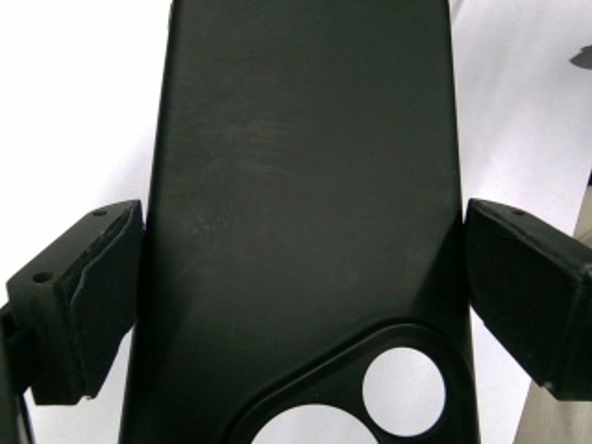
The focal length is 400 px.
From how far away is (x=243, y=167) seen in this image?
90mm

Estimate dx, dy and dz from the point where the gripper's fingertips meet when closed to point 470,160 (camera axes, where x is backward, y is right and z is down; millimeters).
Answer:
(-140, 103, -40)

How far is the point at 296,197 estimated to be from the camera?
8.9cm

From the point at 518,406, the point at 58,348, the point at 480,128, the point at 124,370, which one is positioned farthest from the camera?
the point at 480,128

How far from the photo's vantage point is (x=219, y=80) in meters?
0.09

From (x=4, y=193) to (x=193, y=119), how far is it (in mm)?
173

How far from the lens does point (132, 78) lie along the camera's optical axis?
23.3 cm

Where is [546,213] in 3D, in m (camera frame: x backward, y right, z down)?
(-0.250, 0.152, -0.005)

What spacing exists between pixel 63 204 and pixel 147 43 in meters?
0.11

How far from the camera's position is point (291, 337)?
0.08m

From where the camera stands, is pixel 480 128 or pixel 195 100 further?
pixel 480 128

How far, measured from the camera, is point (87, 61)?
0.23m

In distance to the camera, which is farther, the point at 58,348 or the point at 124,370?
the point at 124,370

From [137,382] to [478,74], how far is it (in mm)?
277

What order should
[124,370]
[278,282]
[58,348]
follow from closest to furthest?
[58,348], [278,282], [124,370]

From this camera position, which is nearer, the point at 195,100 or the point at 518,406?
the point at 195,100

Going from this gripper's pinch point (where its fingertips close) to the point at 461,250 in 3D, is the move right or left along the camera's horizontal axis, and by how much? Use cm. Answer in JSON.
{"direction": "right", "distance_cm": 3.2}

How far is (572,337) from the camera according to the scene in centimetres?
6.4

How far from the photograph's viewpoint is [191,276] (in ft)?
0.28

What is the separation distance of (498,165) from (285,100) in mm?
206

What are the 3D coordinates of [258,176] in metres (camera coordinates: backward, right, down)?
(-0.089, -0.009, -0.010)

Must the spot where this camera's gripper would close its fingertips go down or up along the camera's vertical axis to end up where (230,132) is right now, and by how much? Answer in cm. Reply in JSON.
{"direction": "up", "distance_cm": 2.2}

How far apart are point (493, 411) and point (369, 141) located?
0.19 m

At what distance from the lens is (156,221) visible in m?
0.09

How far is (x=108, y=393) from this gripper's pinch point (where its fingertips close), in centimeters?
14.5

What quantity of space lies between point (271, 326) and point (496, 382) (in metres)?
0.18

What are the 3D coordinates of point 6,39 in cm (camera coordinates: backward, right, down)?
(-22.7, -17.1, -10.7)
